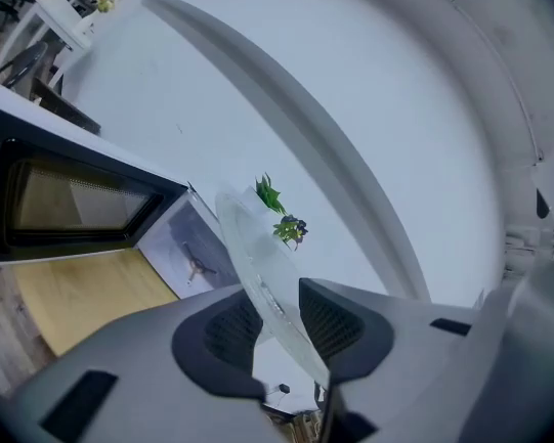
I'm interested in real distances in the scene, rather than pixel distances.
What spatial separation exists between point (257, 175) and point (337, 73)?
55.9 centimetres

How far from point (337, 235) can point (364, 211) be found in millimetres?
179

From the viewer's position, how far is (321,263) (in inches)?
27.86

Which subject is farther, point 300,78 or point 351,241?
point 351,241

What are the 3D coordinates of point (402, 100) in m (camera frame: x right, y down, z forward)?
(0.588, -0.548, 0.469)

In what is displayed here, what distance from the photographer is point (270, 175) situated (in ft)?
2.110

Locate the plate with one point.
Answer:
(257, 263)

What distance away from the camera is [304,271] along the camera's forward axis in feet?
2.326

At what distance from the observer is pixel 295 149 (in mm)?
633

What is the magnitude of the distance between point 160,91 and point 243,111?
0.521m

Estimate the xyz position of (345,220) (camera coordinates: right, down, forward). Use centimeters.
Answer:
(31.9, -0.2, 68.5)

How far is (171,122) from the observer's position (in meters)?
0.584

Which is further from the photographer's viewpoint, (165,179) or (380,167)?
(380,167)

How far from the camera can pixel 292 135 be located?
24.53 inches

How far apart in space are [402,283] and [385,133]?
0.852 meters

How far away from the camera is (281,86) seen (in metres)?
0.515

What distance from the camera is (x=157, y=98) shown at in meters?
0.556

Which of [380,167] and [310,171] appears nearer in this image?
[380,167]
